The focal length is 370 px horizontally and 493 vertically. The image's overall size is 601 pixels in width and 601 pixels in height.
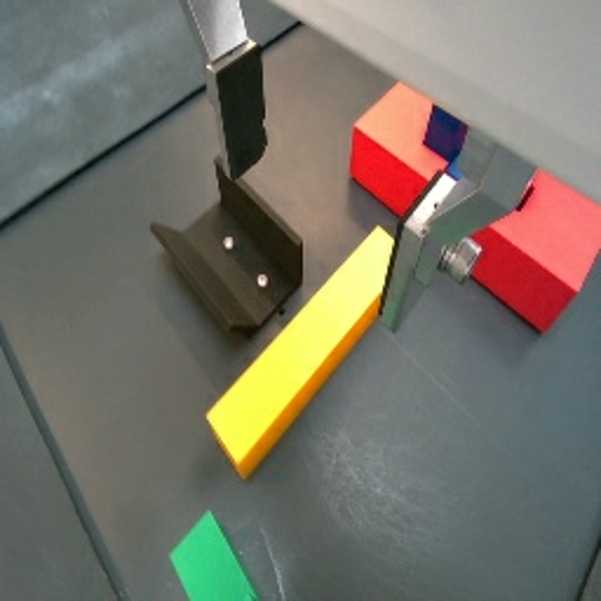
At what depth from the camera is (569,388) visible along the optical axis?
313 millimetres

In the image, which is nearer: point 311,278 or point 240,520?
point 240,520

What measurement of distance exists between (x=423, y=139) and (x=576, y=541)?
0.28 meters

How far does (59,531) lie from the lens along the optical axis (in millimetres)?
253

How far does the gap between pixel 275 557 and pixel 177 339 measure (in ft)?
0.54

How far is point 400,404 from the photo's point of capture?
0.31 meters

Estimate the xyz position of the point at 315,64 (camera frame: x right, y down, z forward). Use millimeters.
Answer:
(32, -255, 525)

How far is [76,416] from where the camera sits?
1.005 feet

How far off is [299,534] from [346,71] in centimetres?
45.3

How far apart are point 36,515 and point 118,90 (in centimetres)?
36.2

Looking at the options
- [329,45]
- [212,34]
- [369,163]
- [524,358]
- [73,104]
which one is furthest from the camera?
[329,45]

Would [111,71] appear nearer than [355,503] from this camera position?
No

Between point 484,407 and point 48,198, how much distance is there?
1.577 ft

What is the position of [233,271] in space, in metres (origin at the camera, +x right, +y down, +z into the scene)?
(-0.059, -0.021, 0.360)

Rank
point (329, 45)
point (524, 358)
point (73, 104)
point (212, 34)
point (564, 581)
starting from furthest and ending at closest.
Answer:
point (329, 45) > point (73, 104) > point (524, 358) > point (564, 581) > point (212, 34)

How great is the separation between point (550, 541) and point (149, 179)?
45.8cm

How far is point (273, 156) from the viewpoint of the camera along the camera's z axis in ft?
1.45

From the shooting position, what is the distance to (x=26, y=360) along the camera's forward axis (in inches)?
12.91

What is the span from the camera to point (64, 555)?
0.808ft

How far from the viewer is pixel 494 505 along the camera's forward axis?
0.27 meters

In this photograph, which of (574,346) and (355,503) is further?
(574,346)

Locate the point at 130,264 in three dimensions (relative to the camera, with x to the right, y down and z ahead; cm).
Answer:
(-16.7, -2.8, 37.4)

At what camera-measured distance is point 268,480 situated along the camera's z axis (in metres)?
0.28
